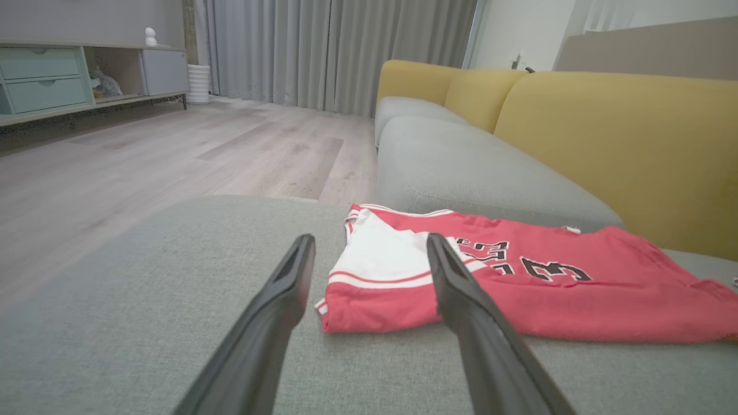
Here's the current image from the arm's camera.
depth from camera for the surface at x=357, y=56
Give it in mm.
3233 mm from the camera.
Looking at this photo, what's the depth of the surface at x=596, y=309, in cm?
Looks like 24.4 cm.
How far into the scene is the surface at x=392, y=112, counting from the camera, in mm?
The camera is 1778 mm from the surface at x=392, y=112.
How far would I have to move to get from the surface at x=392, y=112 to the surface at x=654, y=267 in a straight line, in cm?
Estimated: 163.4 cm.
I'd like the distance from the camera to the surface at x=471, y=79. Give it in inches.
It's about 78.5 in away.
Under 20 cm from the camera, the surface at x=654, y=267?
No
